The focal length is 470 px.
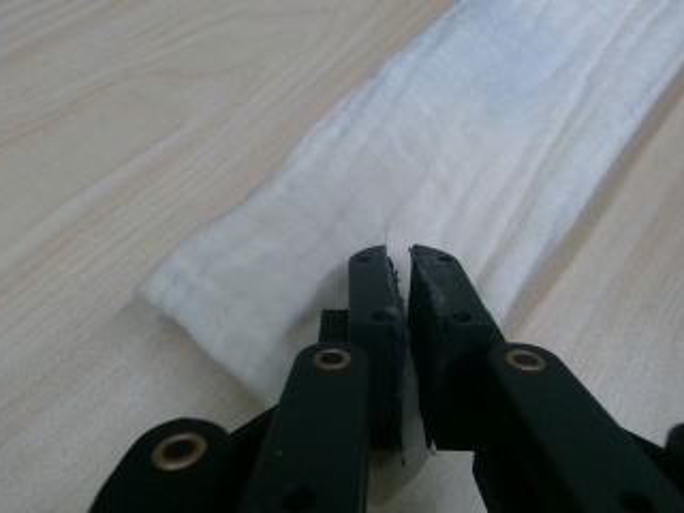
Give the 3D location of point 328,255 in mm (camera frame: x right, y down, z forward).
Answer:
(-3, 0, 103)

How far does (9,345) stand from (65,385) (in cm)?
1.7

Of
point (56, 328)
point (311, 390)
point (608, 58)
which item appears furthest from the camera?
point (608, 58)

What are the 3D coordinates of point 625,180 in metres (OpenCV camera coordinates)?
(0.088, -0.024, 0.141)

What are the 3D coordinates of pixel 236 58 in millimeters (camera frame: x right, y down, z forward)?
(-35, -66, 155)

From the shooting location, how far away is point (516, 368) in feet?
0.22

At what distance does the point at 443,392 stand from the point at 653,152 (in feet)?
0.41

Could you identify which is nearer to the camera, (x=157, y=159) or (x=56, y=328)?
(x=56, y=328)

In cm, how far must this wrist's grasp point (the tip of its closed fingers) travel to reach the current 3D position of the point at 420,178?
3.0

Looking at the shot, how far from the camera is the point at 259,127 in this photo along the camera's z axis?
0.14 metres

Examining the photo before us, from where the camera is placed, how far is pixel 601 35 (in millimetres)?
166

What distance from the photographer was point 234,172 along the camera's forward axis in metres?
0.14

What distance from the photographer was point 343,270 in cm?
10.1

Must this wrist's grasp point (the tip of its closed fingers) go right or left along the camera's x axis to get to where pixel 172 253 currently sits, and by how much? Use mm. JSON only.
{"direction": "left", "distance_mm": 52}

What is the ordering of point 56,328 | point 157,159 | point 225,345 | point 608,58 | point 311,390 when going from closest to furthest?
point 311,390 → point 225,345 → point 56,328 → point 157,159 → point 608,58

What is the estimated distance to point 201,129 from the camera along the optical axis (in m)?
0.14

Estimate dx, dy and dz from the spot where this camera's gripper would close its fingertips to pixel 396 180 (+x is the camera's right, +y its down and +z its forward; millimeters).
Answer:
(0, -27, 6)

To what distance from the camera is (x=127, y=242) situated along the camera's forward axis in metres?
0.12

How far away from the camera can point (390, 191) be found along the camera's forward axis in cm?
11.7

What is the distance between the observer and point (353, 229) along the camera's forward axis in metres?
0.11

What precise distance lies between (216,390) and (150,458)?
3.7 centimetres

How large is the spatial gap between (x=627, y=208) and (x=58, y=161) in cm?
16.7

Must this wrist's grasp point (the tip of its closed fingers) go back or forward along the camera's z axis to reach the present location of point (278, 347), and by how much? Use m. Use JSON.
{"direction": "back", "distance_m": 0.020}

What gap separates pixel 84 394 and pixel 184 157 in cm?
6.8

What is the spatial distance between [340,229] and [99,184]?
7.2 cm

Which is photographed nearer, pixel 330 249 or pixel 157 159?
pixel 330 249
